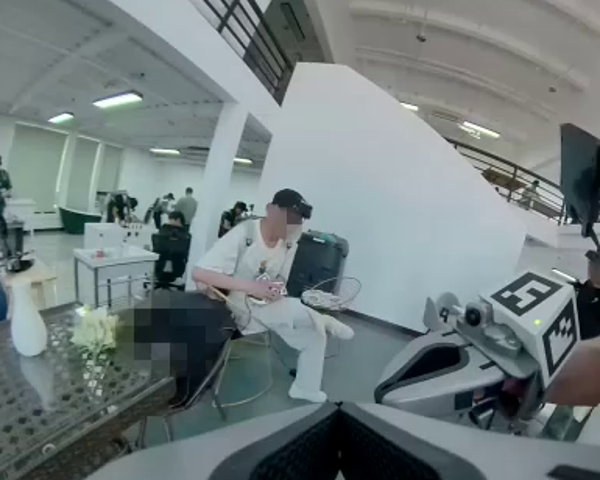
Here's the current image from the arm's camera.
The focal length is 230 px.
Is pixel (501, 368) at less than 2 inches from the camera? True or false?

False.

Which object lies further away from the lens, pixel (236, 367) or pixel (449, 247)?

Pixel (449, 247), I'd say.

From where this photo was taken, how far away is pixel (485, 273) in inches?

It's 104.0 inches away.

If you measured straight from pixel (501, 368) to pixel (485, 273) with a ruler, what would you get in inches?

approx 137.0 inches

